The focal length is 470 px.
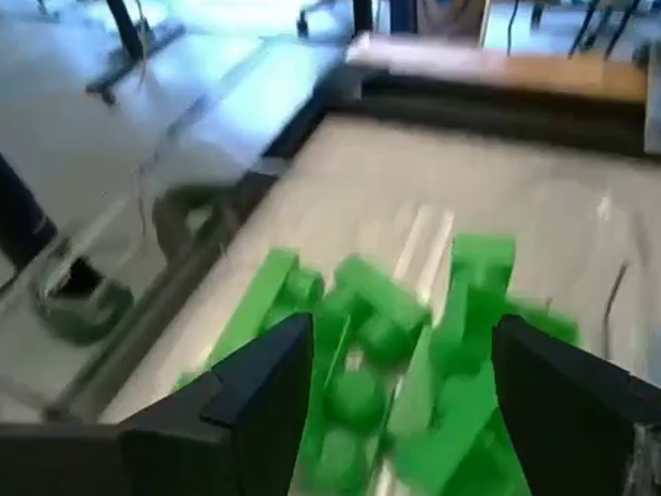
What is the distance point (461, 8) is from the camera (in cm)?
197.3

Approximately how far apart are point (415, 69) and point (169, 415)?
1.593ft

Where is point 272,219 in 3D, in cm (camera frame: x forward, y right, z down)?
(37.5, -4.6, -2.2)

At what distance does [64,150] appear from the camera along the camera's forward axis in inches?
81.39

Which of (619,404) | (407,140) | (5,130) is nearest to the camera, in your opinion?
(619,404)

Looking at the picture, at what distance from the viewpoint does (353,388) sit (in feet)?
0.718

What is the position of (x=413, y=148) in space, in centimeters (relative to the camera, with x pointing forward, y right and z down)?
(41.6, 7.4, -8.8)

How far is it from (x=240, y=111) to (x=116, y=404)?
1.999m

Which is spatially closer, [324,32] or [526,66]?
[526,66]

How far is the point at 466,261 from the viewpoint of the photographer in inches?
9.18

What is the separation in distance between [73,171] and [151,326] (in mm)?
1927

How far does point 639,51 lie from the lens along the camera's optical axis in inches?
18.11

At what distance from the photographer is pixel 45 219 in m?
1.208

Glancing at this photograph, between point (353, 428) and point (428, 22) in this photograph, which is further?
point (428, 22)

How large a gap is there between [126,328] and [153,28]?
302.6 centimetres

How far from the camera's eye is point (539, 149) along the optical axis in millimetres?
398

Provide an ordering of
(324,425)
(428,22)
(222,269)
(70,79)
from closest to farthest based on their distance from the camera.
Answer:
(324,425) < (222,269) < (428,22) < (70,79)

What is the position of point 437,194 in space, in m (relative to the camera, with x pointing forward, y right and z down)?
(0.375, 0.085, -0.042)

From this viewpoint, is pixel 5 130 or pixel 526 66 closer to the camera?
pixel 526 66

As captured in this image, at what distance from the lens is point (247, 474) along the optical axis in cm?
6.5

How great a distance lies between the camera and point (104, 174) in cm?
191.7

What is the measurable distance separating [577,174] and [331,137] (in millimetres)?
211

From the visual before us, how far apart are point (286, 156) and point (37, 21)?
3615mm
